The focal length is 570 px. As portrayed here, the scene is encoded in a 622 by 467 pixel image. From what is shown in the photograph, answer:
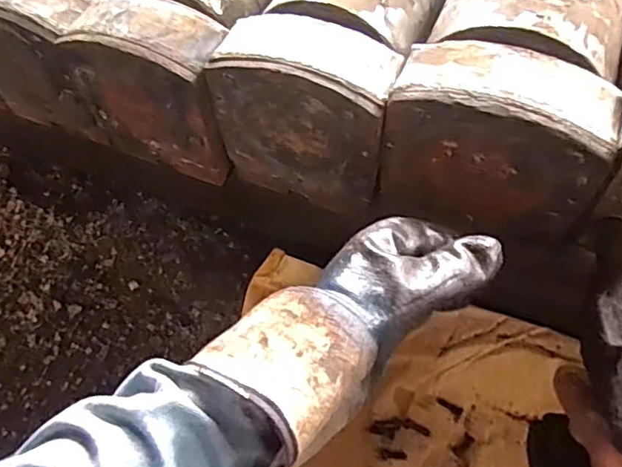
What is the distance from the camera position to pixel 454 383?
0.797 meters

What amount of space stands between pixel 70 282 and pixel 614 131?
0.817 metres

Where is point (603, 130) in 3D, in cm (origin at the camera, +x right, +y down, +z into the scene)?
(20.3, -7.4, 40.5)

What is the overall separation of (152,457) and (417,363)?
1.872ft

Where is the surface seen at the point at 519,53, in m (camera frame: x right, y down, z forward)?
(0.156, -0.136, 0.424)

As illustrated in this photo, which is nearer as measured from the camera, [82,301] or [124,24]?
[124,24]

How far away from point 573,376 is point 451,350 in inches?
14.91

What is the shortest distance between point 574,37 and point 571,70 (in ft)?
0.097

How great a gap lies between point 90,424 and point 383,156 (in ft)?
1.021

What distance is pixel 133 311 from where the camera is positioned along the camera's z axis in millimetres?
895

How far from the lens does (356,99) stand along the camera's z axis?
0.433 meters

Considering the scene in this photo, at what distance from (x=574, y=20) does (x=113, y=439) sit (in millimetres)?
428

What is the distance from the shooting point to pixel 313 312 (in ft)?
1.088

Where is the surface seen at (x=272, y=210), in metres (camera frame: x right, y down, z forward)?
(-0.067, -0.042, 0.960)

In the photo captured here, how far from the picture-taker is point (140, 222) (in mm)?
985

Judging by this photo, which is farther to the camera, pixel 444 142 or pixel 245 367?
pixel 444 142

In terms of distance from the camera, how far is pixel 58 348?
2.834 ft

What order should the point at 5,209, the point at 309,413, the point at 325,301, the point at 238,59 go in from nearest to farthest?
the point at 309,413, the point at 325,301, the point at 238,59, the point at 5,209

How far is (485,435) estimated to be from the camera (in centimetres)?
77.4

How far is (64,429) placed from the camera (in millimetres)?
295

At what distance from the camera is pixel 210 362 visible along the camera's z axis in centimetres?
31.3

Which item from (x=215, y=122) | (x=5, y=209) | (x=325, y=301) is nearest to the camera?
(x=325, y=301)

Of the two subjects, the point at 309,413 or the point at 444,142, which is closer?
the point at 309,413
